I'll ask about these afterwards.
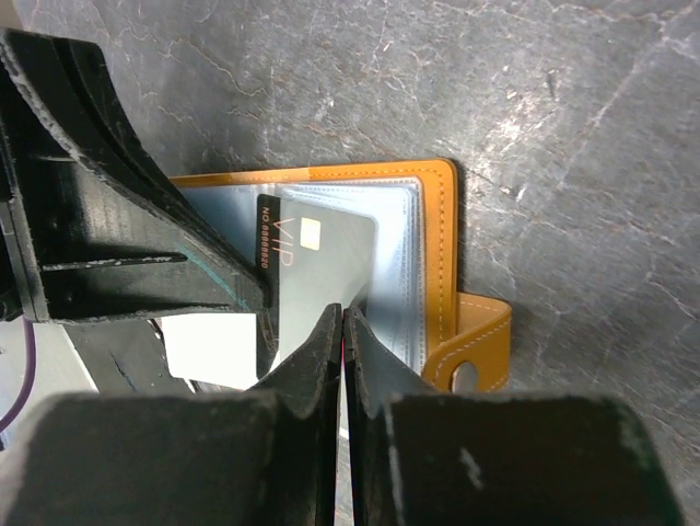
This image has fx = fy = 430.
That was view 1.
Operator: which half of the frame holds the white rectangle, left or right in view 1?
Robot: Left.
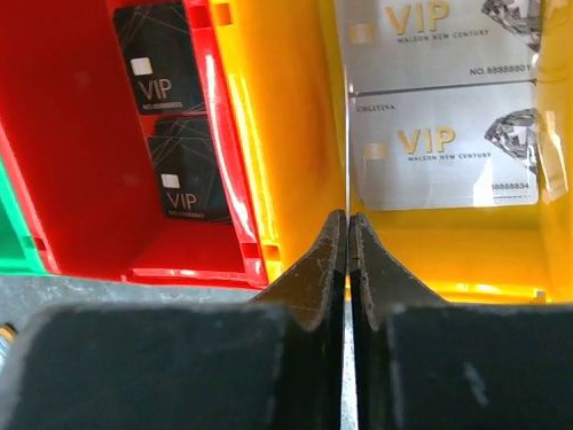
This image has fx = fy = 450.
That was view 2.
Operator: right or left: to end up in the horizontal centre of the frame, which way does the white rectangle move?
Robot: Left.
